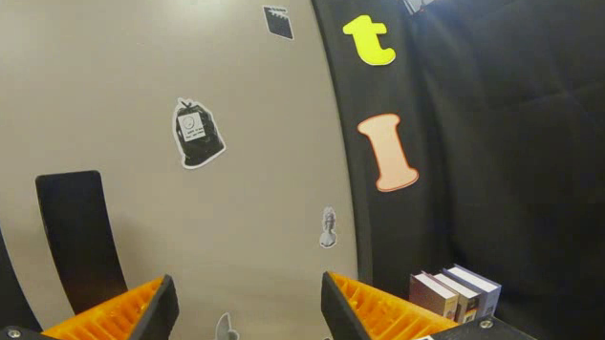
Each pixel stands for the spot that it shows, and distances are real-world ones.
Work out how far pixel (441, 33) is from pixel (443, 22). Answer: 5.9cm.
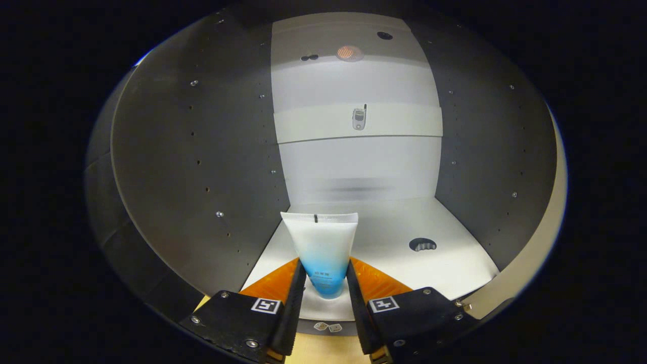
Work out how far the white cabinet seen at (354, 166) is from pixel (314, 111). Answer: 14.3cm.
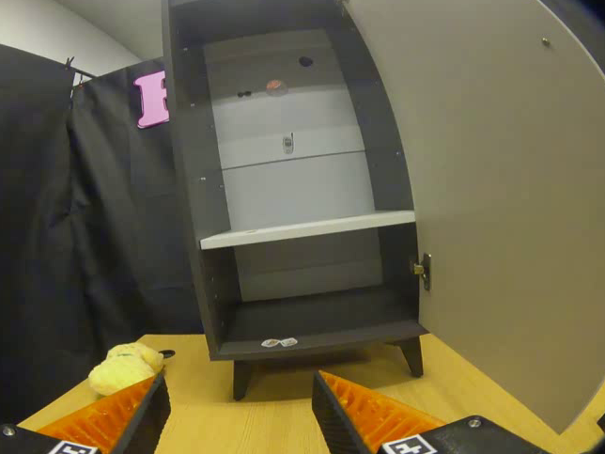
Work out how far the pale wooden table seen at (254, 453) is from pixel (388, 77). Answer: 65.5cm.
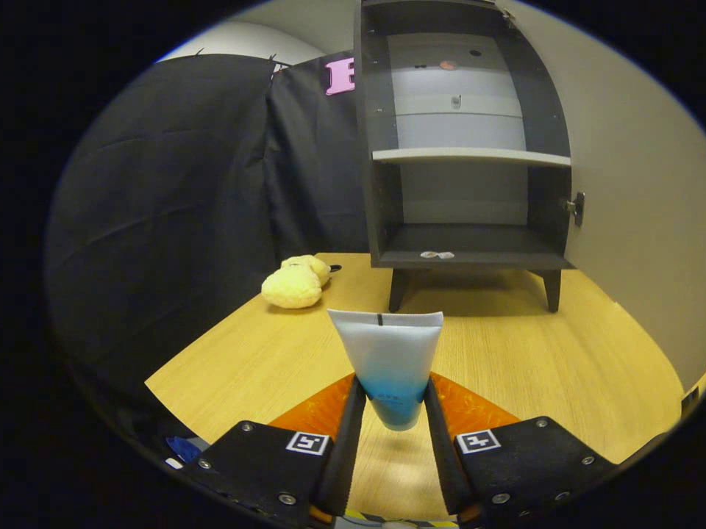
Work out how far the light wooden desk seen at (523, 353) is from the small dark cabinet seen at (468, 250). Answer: 22.4cm.
